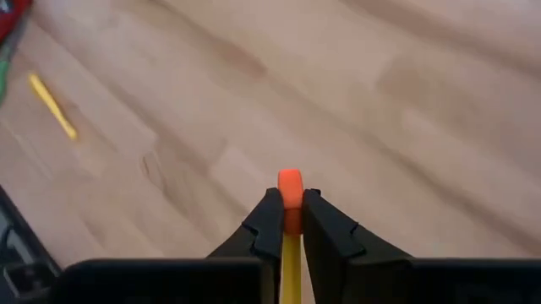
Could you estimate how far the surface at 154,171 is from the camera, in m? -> 0.319 m
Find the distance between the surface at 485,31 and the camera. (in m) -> 0.265 m
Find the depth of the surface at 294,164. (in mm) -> 282 mm
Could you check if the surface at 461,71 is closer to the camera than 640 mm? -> yes
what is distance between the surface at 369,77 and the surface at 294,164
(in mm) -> 119 mm
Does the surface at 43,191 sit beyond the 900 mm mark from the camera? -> no
